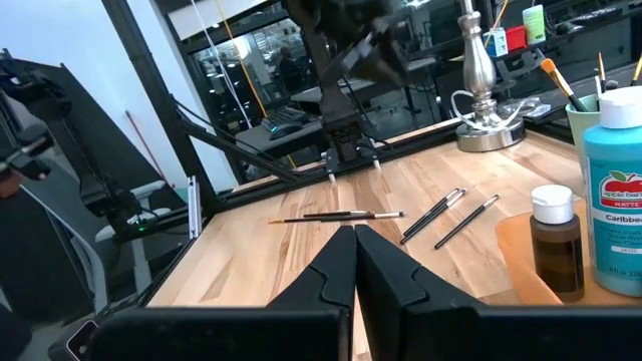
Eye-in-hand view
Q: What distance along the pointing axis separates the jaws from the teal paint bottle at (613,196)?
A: 12.0 cm ahead.
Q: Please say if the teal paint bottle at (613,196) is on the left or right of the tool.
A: I'd say right.
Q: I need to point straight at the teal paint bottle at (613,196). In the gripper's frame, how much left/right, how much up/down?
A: It's 19.6 cm right and 3.7 cm down.
